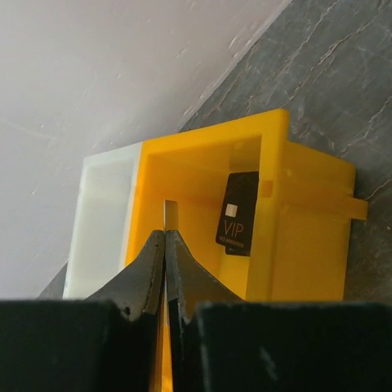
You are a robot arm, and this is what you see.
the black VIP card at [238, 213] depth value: 254 millimeters
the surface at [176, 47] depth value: 284 millimeters
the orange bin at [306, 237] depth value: 165 millimeters
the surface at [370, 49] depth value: 211 millimeters
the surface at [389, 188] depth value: 191 millimeters
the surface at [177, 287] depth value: 85 millimeters
